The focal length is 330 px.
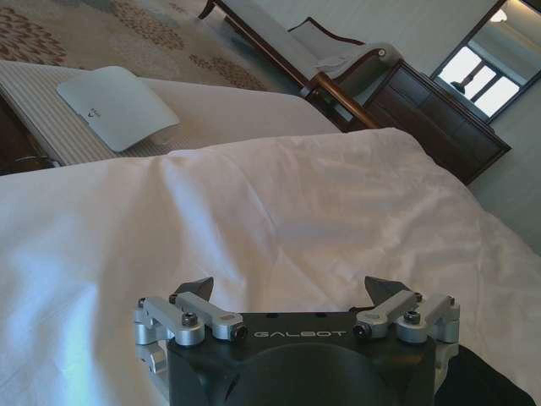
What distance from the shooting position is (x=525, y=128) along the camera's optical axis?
2859mm

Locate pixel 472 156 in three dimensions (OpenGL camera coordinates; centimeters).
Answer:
(162.0, 41.4, -270.0)

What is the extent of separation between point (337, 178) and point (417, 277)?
224mm

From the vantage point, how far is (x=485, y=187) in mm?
3094

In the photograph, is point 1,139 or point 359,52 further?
point 359,52

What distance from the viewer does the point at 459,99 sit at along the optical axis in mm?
3022

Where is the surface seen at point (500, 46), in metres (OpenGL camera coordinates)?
(1.918, 1.353, -2.794)

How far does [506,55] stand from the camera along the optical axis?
2.789 meters

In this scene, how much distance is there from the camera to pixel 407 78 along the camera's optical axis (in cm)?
282.1

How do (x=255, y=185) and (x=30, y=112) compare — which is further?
(x=30, y=112)

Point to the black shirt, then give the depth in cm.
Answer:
(485, 381), 37.0 cm

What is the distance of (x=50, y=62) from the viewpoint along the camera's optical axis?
148.4 cm

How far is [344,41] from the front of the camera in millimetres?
3305

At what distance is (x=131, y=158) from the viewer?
33.3 cm

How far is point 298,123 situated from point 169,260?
3.784 feet

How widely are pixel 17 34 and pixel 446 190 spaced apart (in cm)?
190.9

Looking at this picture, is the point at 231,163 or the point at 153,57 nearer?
the point at 231,163

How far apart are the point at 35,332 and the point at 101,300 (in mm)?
39
